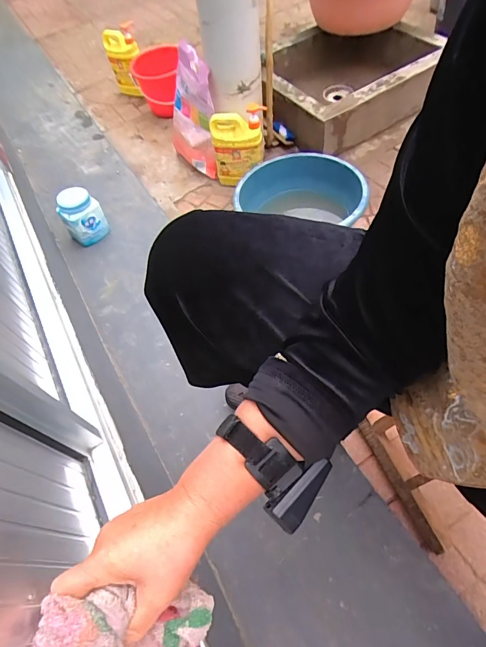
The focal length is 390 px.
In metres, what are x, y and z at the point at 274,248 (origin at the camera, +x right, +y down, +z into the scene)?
(0.029, -0.069, 0.357)

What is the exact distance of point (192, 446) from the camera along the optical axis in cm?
68.8

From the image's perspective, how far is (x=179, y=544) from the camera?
0.290 metres

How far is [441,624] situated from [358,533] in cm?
14.0

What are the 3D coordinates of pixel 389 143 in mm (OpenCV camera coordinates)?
(476, -586, 1268)

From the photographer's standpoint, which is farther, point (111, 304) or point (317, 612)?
point (111, 304)

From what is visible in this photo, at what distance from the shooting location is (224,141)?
1.125m

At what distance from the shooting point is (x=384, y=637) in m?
0.519

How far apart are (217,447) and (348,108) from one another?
1.235 metres

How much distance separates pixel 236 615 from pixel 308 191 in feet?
3.323

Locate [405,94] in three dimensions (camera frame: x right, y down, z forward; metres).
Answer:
(0.547, -0.772, 1.315)

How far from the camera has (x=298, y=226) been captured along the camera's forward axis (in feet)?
1.272

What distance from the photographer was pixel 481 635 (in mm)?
508

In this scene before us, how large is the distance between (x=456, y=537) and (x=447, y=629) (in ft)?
0.619

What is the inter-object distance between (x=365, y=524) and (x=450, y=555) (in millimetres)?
187

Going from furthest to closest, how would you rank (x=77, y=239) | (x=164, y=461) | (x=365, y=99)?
1. (x=365, y=99)
2. (x=77, y=239)
3. (x=164, y=461)

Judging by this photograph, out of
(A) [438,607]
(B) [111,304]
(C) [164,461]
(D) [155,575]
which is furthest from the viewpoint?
(B) [111,304]

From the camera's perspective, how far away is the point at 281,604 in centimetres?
55.1

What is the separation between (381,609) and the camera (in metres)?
0.535

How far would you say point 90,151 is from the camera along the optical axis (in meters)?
1.233

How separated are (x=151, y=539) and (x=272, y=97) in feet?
4.373

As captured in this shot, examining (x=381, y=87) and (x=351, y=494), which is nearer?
(x=351, y=494)
